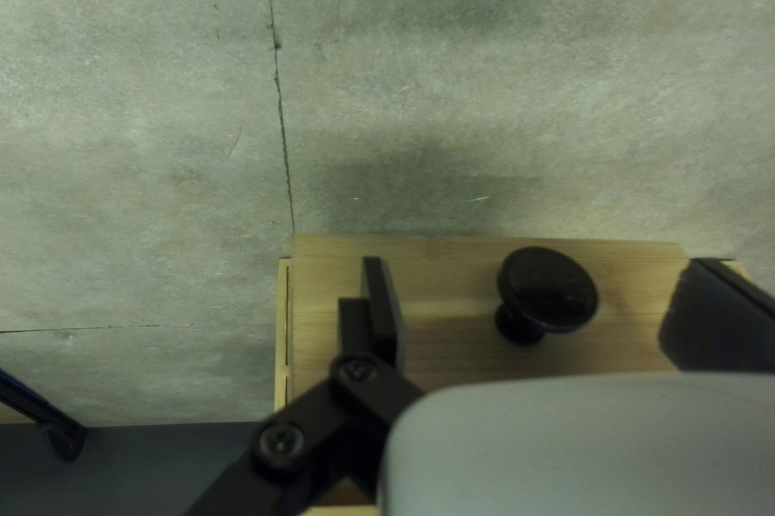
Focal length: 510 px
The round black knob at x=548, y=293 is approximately 29 mm in width.
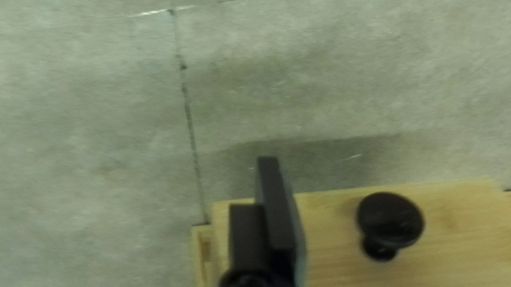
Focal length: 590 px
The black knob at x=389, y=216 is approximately 29 mm in width.
